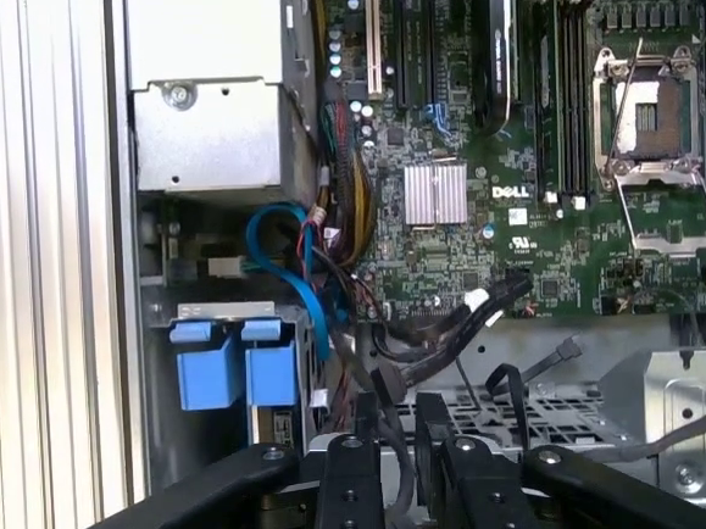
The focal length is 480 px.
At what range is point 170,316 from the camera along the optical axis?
22.6cm

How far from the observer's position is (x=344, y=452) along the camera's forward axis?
0.111 m

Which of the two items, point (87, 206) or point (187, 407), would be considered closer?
point (187, 407)

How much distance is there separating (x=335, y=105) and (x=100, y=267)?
0.763 ft

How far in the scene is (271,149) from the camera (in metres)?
0.204

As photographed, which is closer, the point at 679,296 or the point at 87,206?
the point at 679,296

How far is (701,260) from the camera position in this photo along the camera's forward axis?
34.2cm

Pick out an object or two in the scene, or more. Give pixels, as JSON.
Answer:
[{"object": "dark wire", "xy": [398, 454]}]

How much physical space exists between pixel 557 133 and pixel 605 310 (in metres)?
0.132

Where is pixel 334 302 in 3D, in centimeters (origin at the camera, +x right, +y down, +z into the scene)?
(-1.0, 2.1, 27.1)

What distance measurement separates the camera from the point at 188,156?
0.205 m

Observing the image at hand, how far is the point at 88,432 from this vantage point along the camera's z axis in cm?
38.1

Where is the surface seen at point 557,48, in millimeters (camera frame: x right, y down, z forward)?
(136, -143, 315)

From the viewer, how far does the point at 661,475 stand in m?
0.269

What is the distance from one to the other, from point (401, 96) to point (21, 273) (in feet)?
1.055

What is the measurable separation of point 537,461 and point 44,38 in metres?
0.441

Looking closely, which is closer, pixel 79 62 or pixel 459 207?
pixel 459 207

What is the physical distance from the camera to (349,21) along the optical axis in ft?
1.100
